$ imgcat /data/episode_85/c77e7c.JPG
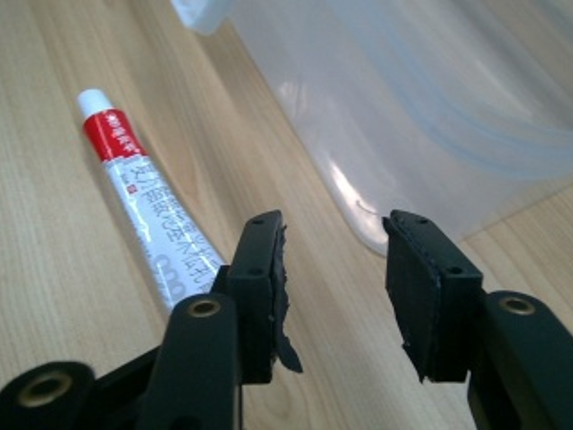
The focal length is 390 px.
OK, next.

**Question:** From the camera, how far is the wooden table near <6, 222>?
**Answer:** approximately 178 mm

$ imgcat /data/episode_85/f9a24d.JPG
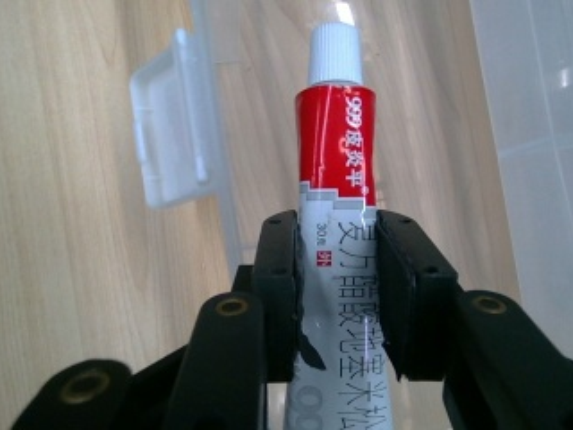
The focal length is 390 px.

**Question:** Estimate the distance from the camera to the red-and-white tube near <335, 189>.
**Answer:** approximately 97 mm

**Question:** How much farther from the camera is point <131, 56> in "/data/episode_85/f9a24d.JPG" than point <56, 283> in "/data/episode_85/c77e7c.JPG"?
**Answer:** 83 mm

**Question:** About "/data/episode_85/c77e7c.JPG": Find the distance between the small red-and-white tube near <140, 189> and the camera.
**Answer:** approximately 171 mm

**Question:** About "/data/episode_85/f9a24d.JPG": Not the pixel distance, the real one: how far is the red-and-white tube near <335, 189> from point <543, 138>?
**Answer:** approximately 262 mm

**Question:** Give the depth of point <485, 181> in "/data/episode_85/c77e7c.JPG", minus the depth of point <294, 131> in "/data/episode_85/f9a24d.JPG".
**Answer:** -52 mm

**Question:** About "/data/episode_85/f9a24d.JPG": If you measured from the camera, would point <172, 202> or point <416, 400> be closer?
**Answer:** point <172, 202>

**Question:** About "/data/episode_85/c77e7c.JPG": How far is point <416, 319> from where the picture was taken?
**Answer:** approximately 81 mm

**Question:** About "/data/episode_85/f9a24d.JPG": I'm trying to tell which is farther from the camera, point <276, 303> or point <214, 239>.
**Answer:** point <214, 239>

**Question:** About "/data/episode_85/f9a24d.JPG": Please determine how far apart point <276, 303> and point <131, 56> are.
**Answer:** approximately 233 mm

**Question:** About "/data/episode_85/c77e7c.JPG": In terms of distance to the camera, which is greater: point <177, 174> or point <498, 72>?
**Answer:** point <498, 72>

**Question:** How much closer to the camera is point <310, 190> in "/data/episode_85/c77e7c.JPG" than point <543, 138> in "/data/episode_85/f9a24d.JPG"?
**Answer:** 84 mm

